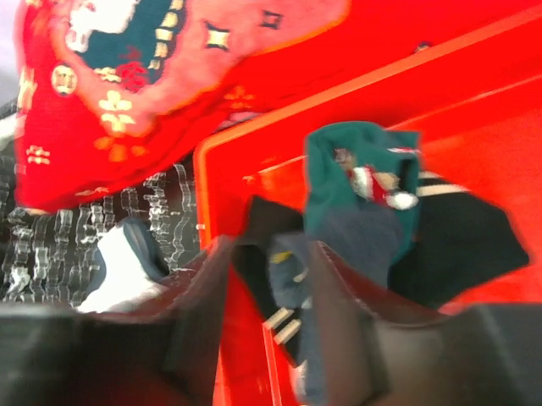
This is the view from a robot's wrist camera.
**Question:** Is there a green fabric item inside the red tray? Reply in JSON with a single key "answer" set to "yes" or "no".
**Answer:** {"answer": "yes"}

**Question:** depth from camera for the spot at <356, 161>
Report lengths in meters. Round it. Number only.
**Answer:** 0.29

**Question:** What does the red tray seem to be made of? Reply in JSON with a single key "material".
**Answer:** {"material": "plastic"}

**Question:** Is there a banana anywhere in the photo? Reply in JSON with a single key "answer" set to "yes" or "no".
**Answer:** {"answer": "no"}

